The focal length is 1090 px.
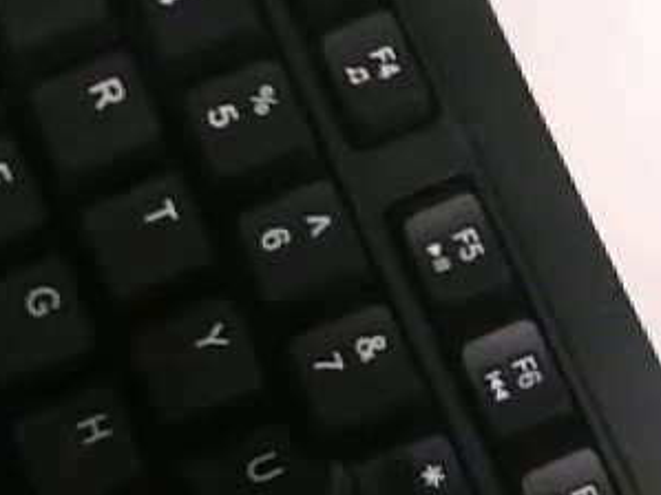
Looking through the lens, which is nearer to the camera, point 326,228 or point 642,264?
point 326,228

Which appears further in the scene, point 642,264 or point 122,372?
point 642,264

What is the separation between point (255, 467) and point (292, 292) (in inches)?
0.94

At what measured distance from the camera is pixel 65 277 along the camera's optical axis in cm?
14.8

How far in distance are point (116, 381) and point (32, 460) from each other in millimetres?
15

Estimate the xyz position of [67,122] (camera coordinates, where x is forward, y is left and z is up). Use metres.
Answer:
(0.151, 0.036, 0.017)

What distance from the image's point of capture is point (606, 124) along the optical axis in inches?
6.79

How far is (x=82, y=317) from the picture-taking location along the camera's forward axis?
14.7cm

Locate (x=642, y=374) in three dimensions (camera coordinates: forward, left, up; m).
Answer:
(0.146, -0.042, -0.017)

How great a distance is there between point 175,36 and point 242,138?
0.017m

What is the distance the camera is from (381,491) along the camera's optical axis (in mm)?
105

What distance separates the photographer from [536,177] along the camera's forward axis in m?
0.151

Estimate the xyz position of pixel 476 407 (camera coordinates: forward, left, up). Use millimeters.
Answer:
(144, -19, -21)

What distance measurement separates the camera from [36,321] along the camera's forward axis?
147 millimetres

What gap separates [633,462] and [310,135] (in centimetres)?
6.2

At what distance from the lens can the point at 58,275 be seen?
14.8 centimetres

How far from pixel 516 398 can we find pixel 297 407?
2.9cm

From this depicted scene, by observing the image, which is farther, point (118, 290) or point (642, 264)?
point (642, 264)

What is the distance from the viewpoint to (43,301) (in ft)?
0.484

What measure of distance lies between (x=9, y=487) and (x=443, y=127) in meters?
0.076

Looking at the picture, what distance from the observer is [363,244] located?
149 millimetres
